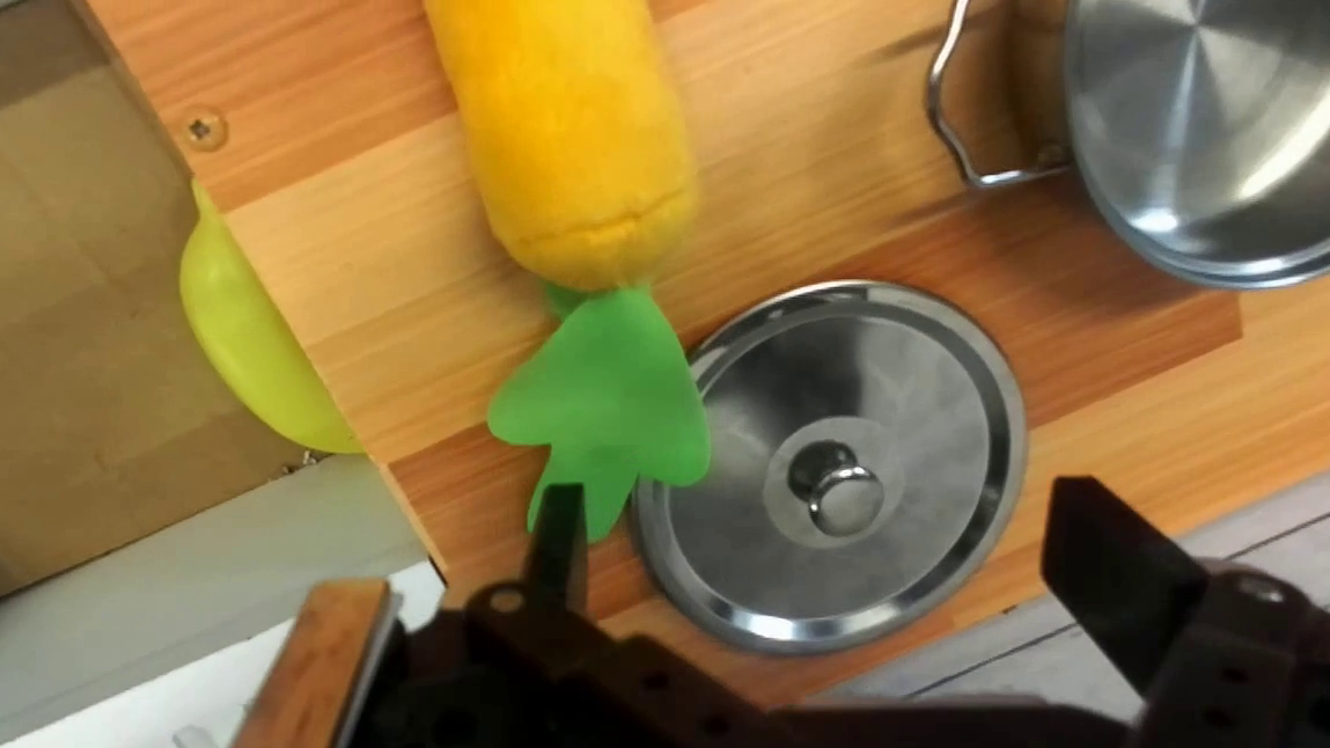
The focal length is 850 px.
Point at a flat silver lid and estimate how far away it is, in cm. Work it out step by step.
Pixel: (919, 463)
Opposite edges: (759, 650), (914, 289)
Span in pixels = √((914 - 759)² + (650 - 289)²) = 393 px
Actual span ≈ 9.7 cm
Depth = focal length · actual span / span in pixels = 850 · 9.7 / 393 = 21.0 cm
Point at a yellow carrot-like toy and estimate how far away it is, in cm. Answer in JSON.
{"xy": [579, 127], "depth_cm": 13.7}
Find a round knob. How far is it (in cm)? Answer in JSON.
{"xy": [846, 499], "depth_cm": 20.0}
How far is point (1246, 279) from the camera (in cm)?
17.3
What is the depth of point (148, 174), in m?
0.244
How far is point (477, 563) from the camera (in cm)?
20.3
